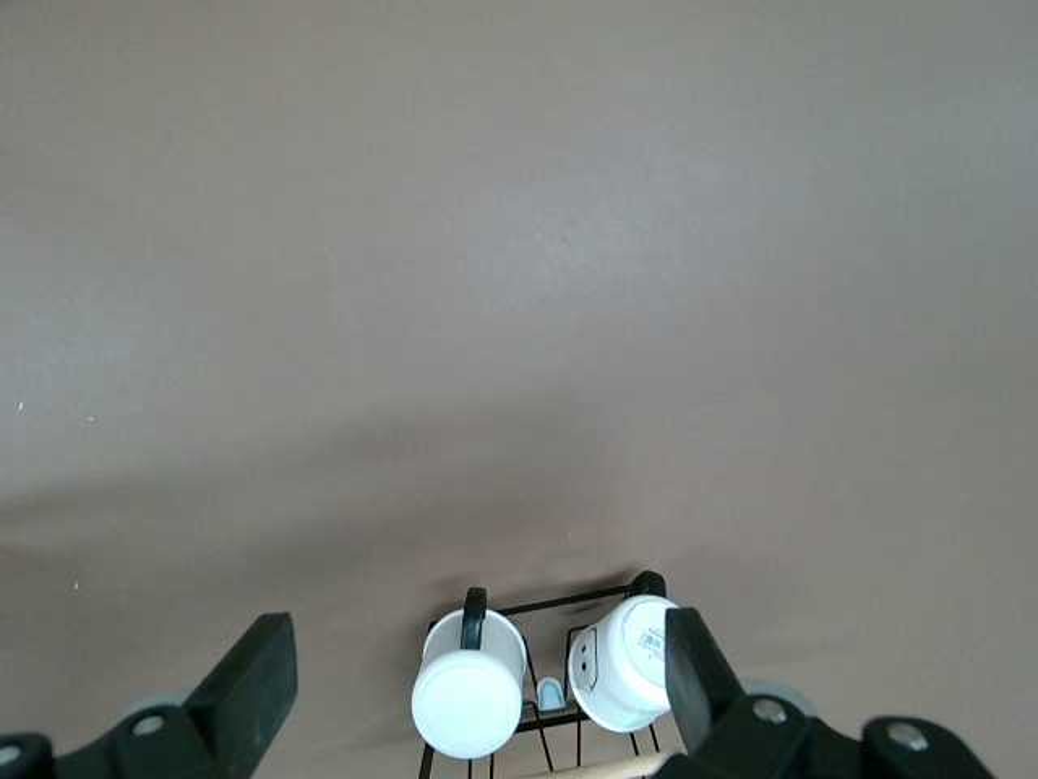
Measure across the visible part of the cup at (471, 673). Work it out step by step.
True span ≈ 7.9 cm
Edge pixels: (422, 661), (521, 686)
Span in pixels = sqrt((521 - 422)^2 + (686 - 661)^2) = 102 px
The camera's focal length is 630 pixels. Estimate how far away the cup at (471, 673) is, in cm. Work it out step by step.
Depth = focal length * true span / span in pixels = 630 * 7.9 / 102 = 48.8 cm
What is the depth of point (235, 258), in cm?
58.3
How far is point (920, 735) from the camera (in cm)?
9.4
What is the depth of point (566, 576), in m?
0.63
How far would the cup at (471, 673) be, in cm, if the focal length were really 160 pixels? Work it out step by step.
Depth = focal length * true span / span in pixels = 160 * 7.9 / 102 = 12.4 cm
